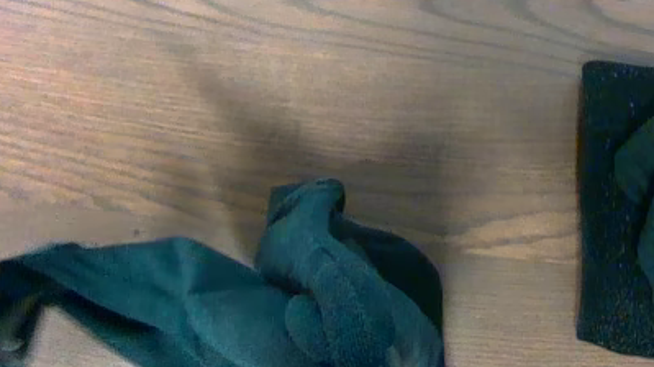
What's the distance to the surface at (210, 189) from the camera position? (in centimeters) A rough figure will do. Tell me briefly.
51 cm.
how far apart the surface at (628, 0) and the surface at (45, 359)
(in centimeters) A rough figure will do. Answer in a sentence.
I'd say 67 cm.
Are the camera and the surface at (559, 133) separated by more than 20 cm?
Yes.
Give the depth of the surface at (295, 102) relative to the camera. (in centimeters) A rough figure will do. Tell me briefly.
Roughly 53 cm.
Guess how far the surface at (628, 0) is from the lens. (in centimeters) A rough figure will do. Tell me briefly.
54 cm.
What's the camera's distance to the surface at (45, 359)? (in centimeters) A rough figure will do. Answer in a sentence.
I'd say 48 cm.
